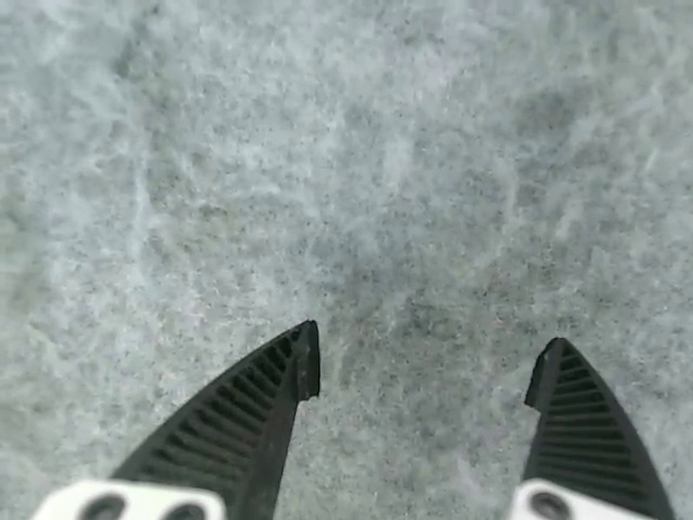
Between pixel x=106, y=343 and pixel x=582, y=366, the greater distance from the camera belongs to pixel x=106, y=343.
Seen from the camera, pixel x=614, y=267 lies at a depth of 144 mm.
The distance between the camera and pixel x=61, y=115 comes out to 132 mm.
From the lens, pixel x=195, y=85 is about 133 mm away.
